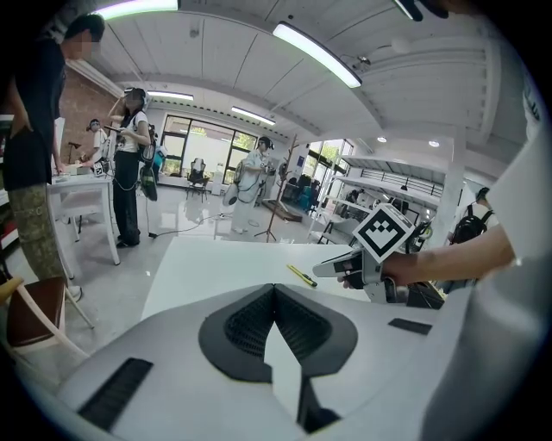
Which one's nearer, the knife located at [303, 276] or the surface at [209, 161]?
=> the knife located at [303, 276]
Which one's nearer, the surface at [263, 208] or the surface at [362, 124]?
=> the surface at [362, 124]
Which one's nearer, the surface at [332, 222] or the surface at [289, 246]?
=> the surface at [289, 246]
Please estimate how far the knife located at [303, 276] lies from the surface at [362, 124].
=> about 347 centimetres
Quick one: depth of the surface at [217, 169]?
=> about 409 centimetres
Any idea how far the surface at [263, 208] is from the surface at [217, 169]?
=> about 211 centimetres
